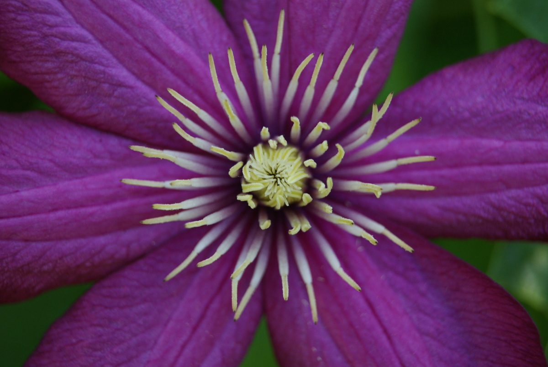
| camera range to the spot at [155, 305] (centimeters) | 10.0 |
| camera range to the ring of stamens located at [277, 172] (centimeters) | 9.9 |
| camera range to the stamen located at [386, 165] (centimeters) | 9.9 |
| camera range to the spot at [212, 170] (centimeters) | 10.2 |
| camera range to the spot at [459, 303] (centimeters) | 10.1 |
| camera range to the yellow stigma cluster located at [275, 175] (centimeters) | 9.9 |
